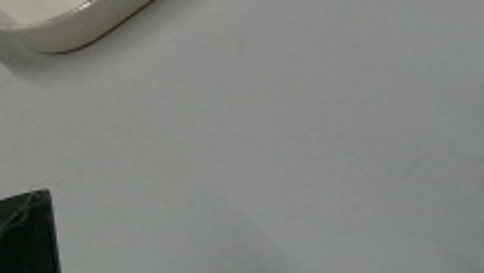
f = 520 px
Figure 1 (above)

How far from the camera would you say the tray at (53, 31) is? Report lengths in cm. 19.1
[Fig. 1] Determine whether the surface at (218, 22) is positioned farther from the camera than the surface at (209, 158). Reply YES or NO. YES
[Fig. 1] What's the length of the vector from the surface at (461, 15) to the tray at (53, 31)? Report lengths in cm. 14.2
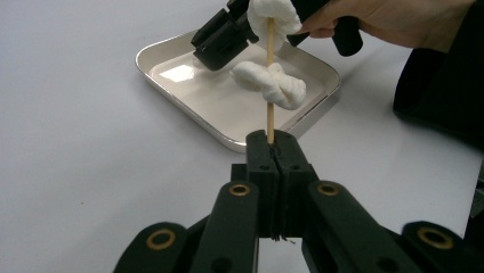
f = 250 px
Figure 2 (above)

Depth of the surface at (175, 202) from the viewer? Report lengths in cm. 15.1
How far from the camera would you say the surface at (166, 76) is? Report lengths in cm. 22.9
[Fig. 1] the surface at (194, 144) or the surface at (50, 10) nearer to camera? surface at (194, 144)
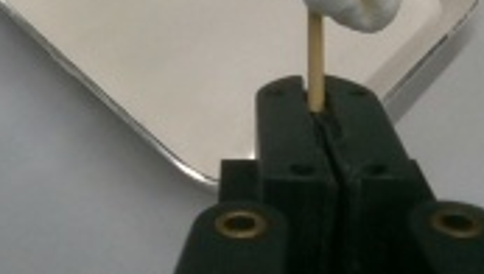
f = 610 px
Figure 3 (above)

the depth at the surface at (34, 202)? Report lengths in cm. 17.2
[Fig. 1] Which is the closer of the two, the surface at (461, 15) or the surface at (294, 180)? surface at (294, 180)
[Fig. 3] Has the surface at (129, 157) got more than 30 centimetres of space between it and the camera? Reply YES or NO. NO
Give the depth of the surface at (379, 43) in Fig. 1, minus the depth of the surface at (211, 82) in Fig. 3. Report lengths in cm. -3.2
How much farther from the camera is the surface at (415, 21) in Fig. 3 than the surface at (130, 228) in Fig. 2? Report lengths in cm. 9.4
